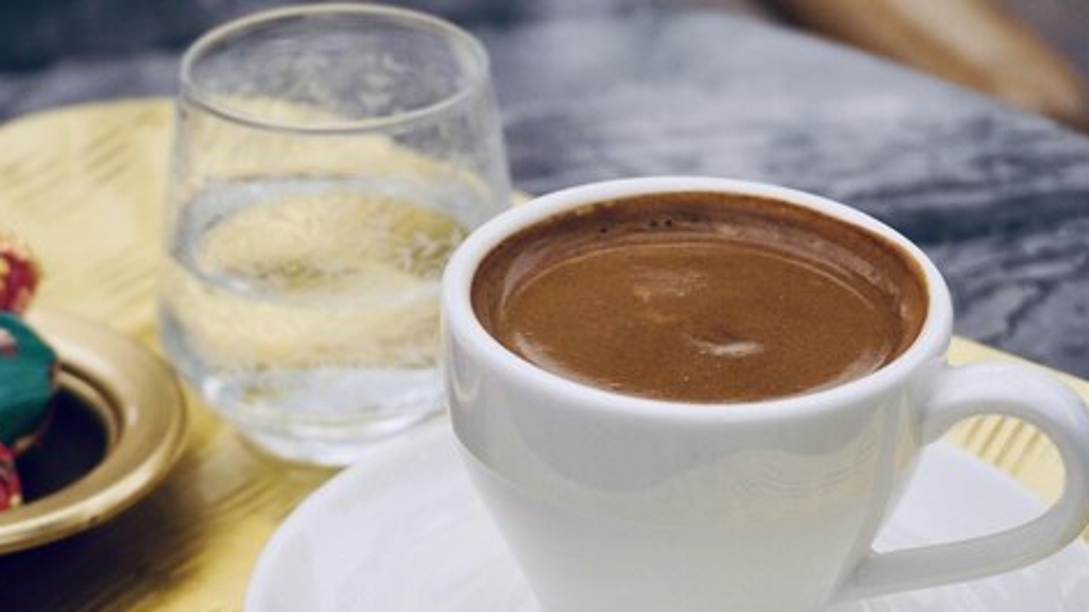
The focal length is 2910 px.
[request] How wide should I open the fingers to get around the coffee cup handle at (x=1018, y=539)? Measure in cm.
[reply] Around 2.4 cm across.
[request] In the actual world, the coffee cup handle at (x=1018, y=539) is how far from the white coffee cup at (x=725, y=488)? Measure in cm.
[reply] It comes to 4.3 cm.
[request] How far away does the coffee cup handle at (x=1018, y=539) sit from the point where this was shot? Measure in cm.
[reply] 37.3 cm.
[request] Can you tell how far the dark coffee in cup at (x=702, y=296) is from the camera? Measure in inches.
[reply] 15.2 in from the camera.
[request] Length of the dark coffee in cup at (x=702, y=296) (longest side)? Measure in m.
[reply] Probably 0.060 m.
